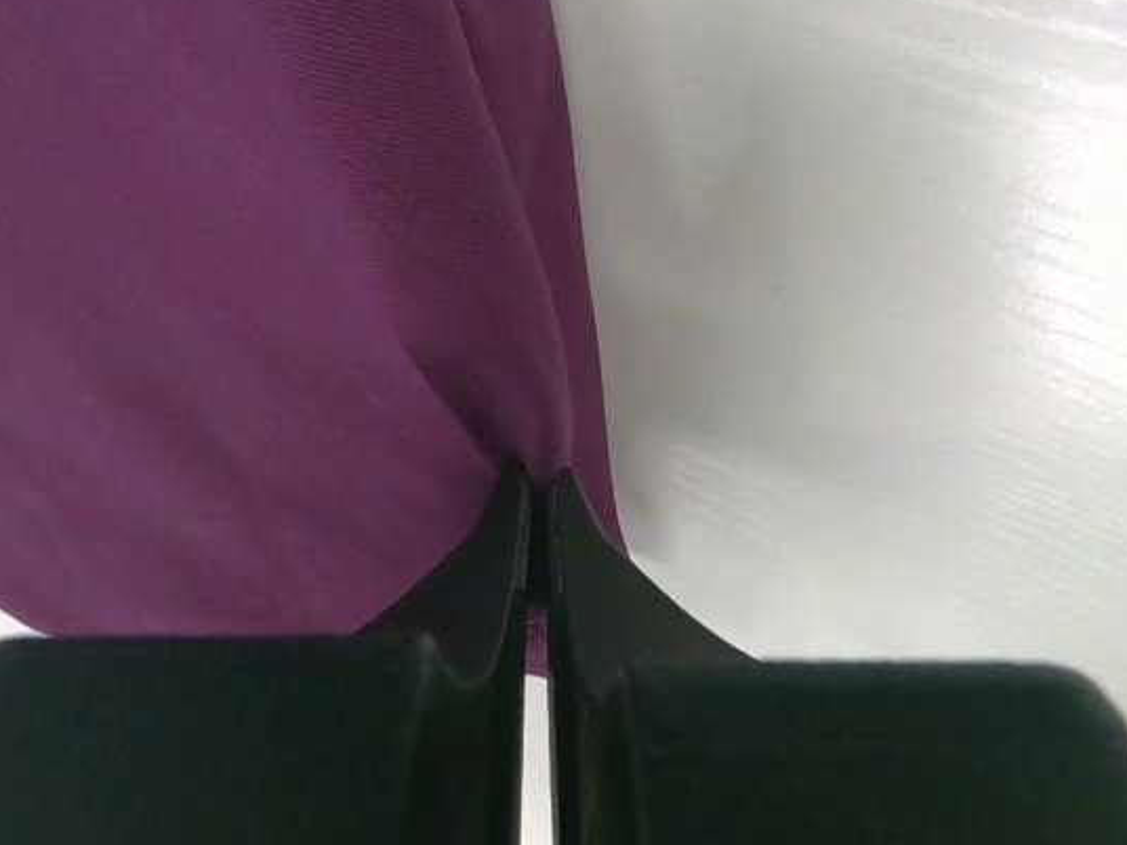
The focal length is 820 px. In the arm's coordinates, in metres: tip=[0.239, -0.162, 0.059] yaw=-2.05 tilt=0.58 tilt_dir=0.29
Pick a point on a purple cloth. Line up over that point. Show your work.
Purple cloth: pixel (228, 291)
Going straight down, the gripper lands at: (630, 386)
Gap right in the image ≈ -0.068 m
Gap up in the image ≈ 0.029 m
Image right, in the arm's axes = (cos(yaw), sin(yaw)) = (cos(-2.05), sin(-2.05)) = (-0.461, -0.887)
Image up, in the arm's axes = (-sin(yaw), cos(yaw)) = (0.887, -0.461)
Move = gap right × image right + gap up × image up = -0.068 × (-0.461, -0.887) + 0.029 × (0.887, -0.461) = (0.057, 0.047) m
Goal = tip + move = (0.239, -0.162) + (0.057, 0.047) = (0.296, -0.115) m
Length of the move = √(0.057² + 0.047²) = 0.074 m
Lined up already (within 0.02 m)? 0.074 ≥ 0.02, so no
